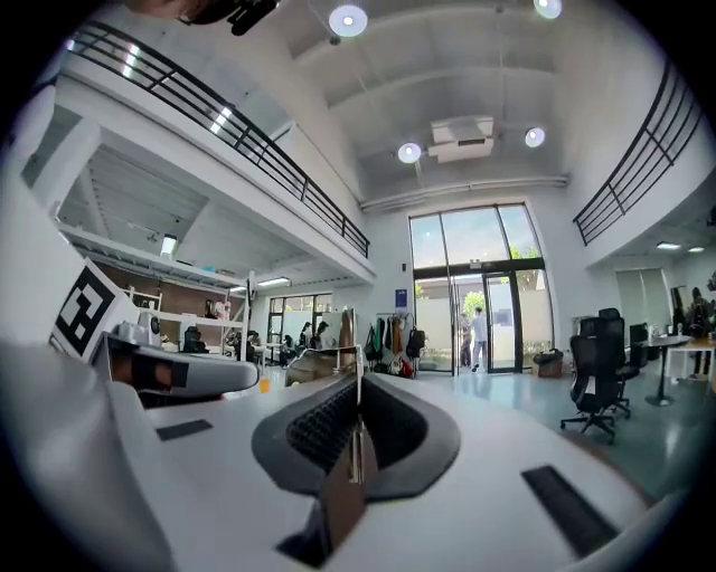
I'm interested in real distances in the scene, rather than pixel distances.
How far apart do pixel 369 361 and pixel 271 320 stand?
4391mm

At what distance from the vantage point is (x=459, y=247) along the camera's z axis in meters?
4.10

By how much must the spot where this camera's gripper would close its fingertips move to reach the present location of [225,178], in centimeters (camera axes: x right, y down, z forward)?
(-137.6, -120.3, 115.0)

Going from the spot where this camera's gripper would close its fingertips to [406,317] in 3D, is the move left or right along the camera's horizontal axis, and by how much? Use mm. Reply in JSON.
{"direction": "right", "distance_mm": 1094}

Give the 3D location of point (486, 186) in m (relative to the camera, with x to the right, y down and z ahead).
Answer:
(3.336, -2.805, 3.479)

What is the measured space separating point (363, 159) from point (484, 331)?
5.73 m

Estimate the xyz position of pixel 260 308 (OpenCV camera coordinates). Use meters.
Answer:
(-4.140, 0.749, 6.316)

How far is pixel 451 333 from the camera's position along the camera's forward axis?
12.568 ft

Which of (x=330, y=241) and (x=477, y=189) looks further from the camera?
(x=477, y=189)

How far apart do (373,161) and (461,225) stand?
3176 millimetres

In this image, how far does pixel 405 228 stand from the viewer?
4643 millimetres

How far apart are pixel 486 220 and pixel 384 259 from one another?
3125 mm

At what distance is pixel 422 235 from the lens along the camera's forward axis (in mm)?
4613

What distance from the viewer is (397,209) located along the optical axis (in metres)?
4.88

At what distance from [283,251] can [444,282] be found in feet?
12.87

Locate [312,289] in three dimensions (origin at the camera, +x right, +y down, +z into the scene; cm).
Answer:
(-161.0, -2.4, 549.4)

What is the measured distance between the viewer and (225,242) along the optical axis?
2703 mm

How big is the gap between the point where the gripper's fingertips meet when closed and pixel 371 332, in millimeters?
4206

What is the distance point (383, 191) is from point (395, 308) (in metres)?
3.74

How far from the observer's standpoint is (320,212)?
3220mm

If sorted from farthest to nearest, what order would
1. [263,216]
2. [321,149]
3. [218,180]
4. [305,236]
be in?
[321,149] → [305,236] → [263,216] → [218,180]

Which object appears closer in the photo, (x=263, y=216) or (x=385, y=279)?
(x=263, y=216)

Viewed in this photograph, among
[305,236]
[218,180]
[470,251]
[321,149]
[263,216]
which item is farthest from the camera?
[470,251]

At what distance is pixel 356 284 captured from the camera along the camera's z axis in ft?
16.00

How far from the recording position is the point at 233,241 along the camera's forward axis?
8.894ft

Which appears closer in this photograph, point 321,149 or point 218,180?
point 218,180

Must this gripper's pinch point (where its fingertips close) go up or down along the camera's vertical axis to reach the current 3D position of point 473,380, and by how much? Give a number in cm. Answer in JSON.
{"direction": "down", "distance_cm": 191.6}
